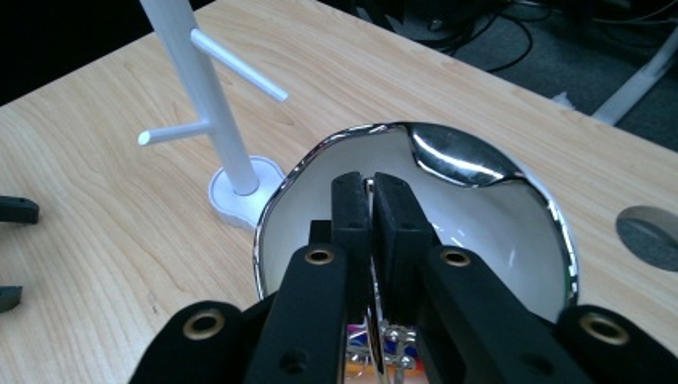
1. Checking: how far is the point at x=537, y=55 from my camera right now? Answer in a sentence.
Looking through the camera, the point at x=537, y=55 is about 1.396 m away.
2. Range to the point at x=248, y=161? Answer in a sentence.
Relative to the camera, the point at x=248, y=161 sits at a depth of 0.247 m.
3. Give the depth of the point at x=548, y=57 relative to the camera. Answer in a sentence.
The z-distance from the camera to the point at x=548, y=57 is 1.386 m.
